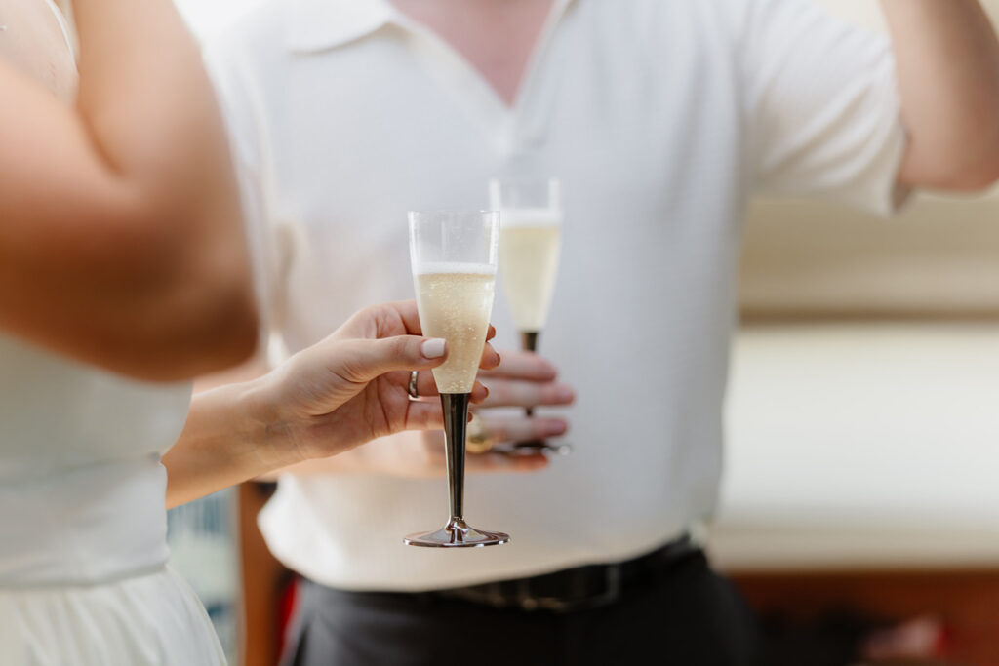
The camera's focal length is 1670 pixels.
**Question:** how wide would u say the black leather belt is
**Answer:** ~3.5 centimeters

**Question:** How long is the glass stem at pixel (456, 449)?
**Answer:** ~6.9 centimeters

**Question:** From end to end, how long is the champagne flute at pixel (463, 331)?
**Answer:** ~18.4 centimeters

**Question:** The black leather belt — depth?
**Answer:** ~144.7 centimeters

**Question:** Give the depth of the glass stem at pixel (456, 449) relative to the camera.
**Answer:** ~90.6 centimeters

